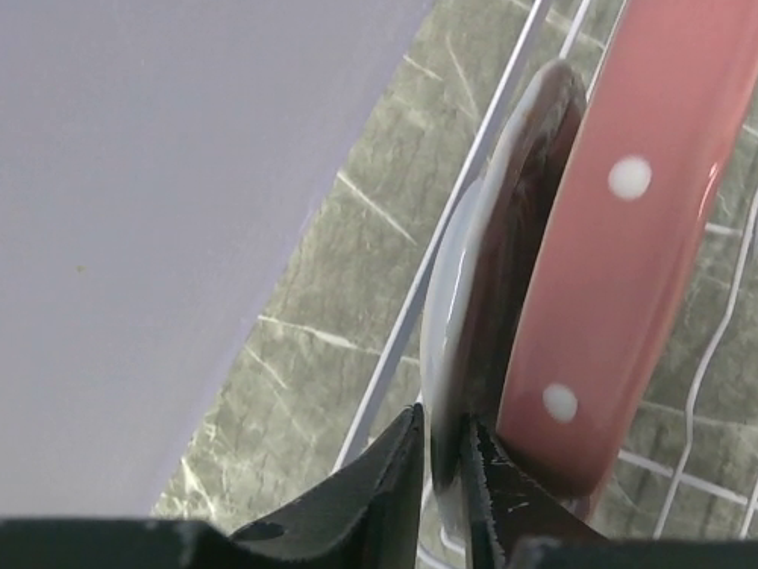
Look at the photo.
The distance from the fingertips to the pink dotted plate located at (689,46) is 96 millimetres.
To reach the speckled plate located at (493,237), the hand has to go right.
The speckled plate located at (493,237) has a depth from the camera of 136 millimetres.
